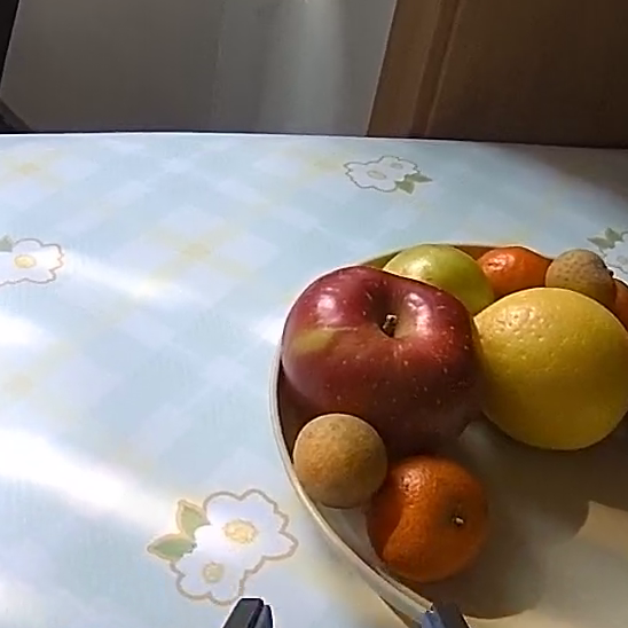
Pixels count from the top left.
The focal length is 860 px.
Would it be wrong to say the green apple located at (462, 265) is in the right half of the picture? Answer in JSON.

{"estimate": "no"}

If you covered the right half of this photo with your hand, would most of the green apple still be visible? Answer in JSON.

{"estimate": "no"}

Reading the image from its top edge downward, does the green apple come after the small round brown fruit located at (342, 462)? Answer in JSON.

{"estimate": "no"}

